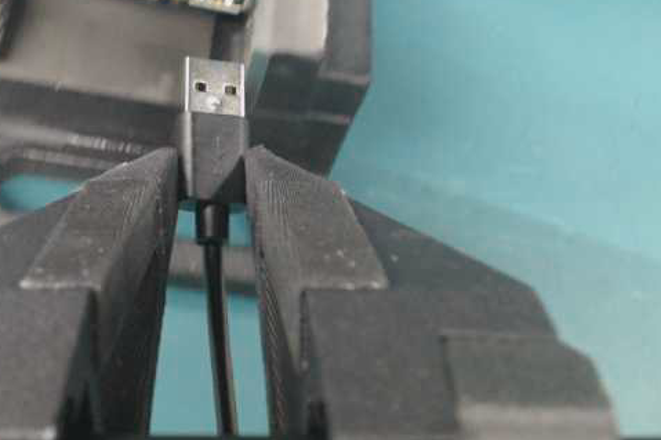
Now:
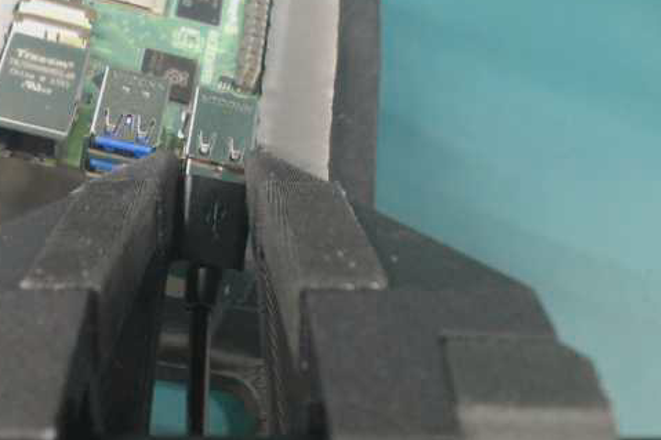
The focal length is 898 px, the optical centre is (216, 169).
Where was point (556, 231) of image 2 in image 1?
[550, 71]
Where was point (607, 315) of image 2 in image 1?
[601, 141]
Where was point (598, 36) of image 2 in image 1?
out of view
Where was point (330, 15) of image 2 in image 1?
out of view
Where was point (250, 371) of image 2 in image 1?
hidden
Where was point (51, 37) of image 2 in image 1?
out of view
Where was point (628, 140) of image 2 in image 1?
out of view
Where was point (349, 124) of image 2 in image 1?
out of view
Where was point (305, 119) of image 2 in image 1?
out of view
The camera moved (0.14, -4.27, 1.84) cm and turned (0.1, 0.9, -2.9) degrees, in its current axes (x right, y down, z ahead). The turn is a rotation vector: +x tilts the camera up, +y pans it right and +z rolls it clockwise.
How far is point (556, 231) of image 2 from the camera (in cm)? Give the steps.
Match in image 1: (550, 71)
Lens distortion: small
With the camera's turn undone = (550, 71) rotated by (-0.1, -0.9, 2.9) degrees = (538, 90)
Parallax in y = 90 − 231 = -141 px
Pixels from centre = 90 − 169 = -79 px
Depth = (focal length × move down − pixels from centre × move ahead) / parallax = (898 × (-4.27) − (-79) × 1.84) / (-141) = (-3834.46 − (-145.36)) / (-141) = -3689.1 / (-141) = 26.2 cm
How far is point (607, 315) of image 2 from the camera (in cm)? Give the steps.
Match in image 1: (601, 141)
Lens distortion: small
With the camera's turn undone = (601, 141) rotated by (-0.1, -0.9, 2.9) degrees = (585, 162)
Parallax in y = 162 − 315 = -153 px
Pixels from centre = 162 − 169 = -7 px
Depth = (focal length × move down − pixels from centre × move ahead) / parallax = (898 × (-4.27) − (-7) × 1.84) / (-153) = (-3834.46 − (-12.88)) / (-153) = -3821.58 / (-153) = 25.0 cm
